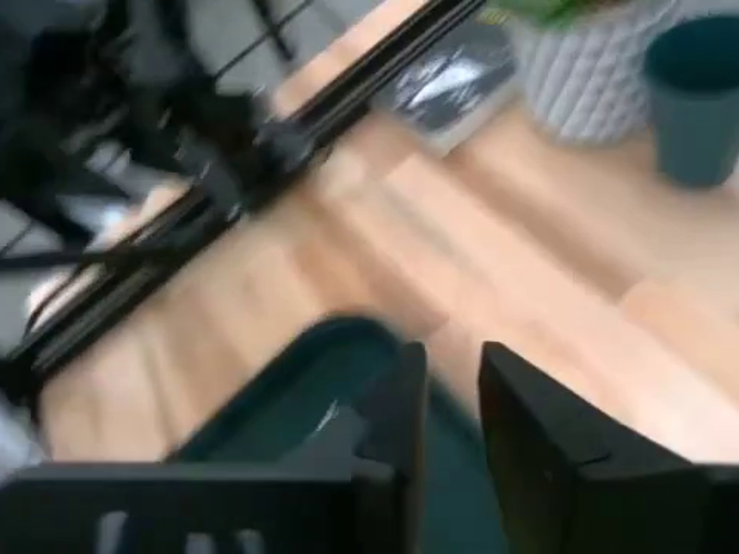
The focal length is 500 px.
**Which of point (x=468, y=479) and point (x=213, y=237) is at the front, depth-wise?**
point (x=468, y=479)

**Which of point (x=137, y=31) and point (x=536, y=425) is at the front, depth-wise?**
point (x=536, y=425)

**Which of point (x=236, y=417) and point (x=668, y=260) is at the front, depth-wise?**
point (x=668, y=260)

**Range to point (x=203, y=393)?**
50 centimeters

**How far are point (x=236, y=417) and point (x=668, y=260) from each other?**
39 centimeters

